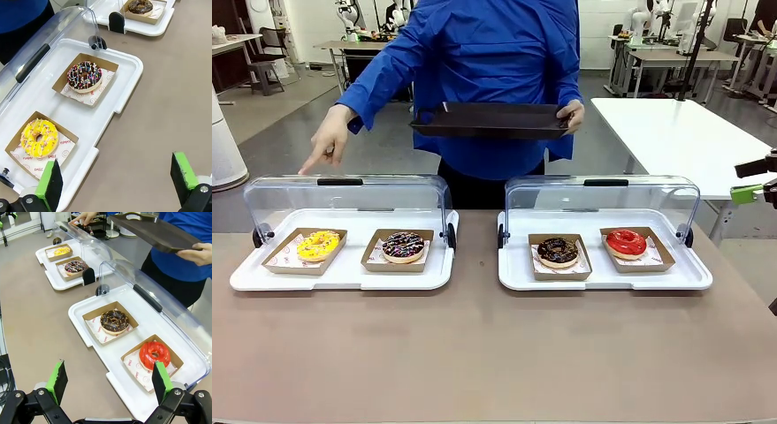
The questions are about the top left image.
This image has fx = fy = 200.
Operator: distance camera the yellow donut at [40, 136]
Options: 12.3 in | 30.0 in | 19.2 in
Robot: 19.2 in
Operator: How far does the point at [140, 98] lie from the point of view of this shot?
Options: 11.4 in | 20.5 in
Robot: 20.5 in
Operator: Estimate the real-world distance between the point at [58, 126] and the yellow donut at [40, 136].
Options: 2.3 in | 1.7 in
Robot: 2.3 in
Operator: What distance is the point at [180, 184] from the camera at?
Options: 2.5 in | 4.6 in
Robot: 4.6 in
